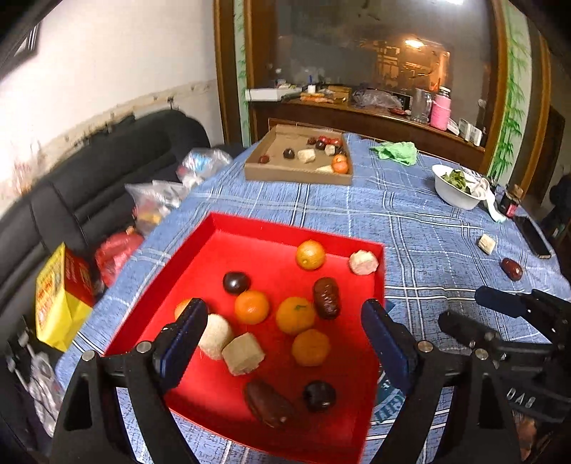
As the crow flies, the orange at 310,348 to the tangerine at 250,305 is 6.8 cm.
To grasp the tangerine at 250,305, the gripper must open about 3.3 cm.
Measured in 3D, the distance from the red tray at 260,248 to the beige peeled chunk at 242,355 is 15.2 cm.
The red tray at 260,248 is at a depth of 28.5 cm.
